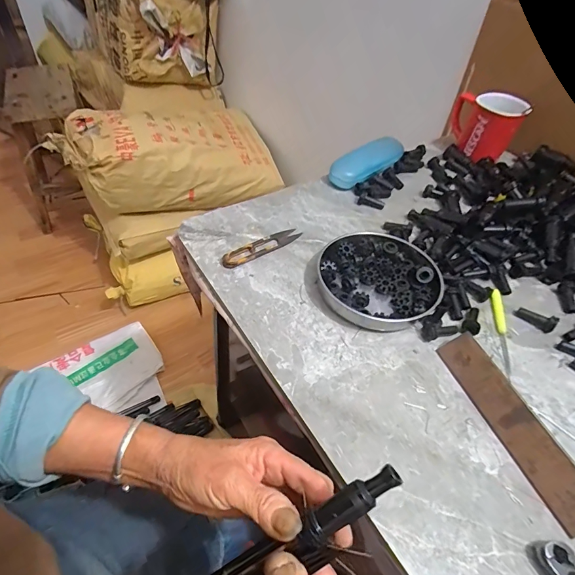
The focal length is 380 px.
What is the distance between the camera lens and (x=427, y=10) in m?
1.56

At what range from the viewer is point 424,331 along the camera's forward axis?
1.429 feet

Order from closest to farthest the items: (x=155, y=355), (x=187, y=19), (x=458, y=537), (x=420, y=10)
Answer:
(x=458, y=537) < (x=155, y=355) < (x=187, y=19) < (x=420, y=10)

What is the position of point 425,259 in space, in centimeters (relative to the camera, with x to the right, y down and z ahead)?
(16.4, -3.1, 48.9)

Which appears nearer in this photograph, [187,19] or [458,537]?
[458,537]

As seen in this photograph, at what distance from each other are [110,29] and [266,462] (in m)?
1.69

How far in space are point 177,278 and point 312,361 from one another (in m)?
1.04

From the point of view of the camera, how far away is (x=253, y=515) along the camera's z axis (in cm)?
24.1

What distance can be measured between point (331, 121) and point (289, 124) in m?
0.19

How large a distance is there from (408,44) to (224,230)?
1529mm

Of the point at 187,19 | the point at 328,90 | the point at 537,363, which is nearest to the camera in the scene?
the point at 537,363

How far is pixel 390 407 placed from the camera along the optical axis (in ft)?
1.22

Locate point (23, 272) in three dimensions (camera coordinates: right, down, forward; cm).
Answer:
(-108.2, -5.8, 142.0)

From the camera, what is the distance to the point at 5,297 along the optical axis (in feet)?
4.40

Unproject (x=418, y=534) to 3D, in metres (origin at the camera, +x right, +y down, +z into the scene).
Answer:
(0.102, 0.198, 0.303)

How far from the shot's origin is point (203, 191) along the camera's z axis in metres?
1.22

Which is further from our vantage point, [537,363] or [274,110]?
[274,110]

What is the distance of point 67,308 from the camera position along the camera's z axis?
1345 millimetres

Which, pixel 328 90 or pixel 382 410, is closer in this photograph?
pixel 382 410

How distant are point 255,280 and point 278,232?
9.6cm

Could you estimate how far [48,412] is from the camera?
27.8 cm

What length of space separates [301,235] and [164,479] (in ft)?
1.17

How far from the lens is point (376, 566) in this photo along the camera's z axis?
0.91 m
